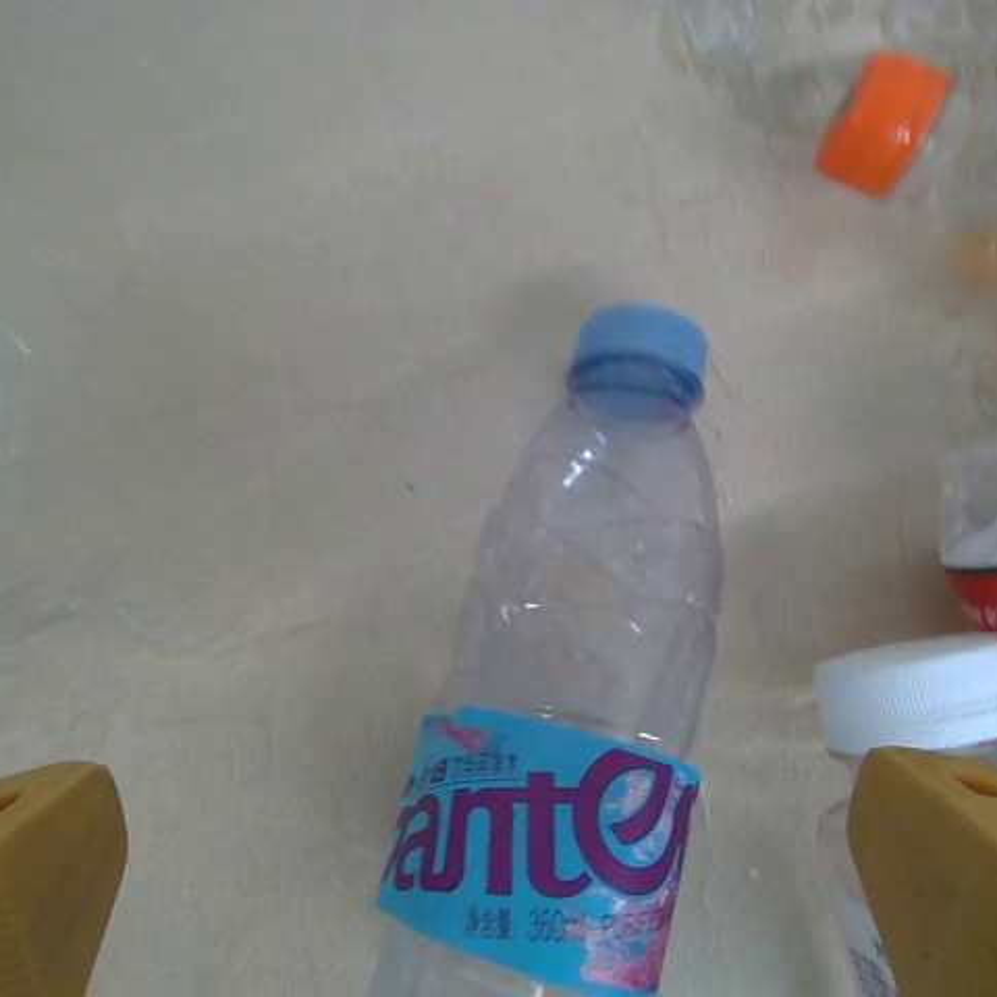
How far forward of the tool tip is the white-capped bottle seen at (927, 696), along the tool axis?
approximately 54 mm
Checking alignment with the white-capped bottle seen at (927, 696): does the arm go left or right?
right
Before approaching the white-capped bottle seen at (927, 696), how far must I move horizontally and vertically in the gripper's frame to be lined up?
87 mm to the right / 32 mm down
